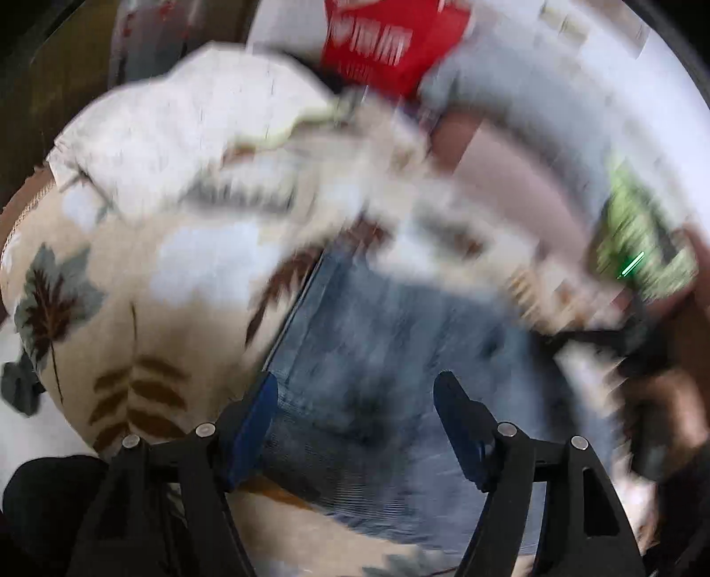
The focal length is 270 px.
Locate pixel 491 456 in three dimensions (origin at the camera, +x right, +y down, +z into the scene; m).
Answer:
(0.041, 0.045, 0.065)

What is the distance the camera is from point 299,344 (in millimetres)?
158

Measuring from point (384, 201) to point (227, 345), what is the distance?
0.27 m

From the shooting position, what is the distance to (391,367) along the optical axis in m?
0.16

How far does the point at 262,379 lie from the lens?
3.95 inches

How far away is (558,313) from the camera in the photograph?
37.2 cm

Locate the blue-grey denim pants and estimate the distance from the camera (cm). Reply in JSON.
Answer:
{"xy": [399, 320], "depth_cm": 17.4}

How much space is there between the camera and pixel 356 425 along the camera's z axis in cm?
13.5

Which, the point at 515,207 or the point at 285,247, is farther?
the point at 515,207

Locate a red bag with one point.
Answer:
[381, 35]

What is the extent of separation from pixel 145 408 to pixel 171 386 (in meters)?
0.02

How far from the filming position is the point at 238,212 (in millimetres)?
223

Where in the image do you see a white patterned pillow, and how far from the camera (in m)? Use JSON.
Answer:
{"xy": [186, 132], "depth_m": 0.231}

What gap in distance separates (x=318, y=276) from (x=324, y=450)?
11.6 cm

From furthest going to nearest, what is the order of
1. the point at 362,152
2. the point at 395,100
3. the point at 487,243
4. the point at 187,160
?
the point at 395,100
the point at 487,243
the point at 362,152
the point at 187,160

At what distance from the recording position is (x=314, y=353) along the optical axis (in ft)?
0.51

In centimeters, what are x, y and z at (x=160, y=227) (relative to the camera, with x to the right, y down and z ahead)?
(-16.5, -6.6, 18.4)

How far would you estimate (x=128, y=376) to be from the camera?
0.389ft

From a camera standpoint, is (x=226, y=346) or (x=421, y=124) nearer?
(x=226, y=346)

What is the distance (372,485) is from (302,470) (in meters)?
0.04
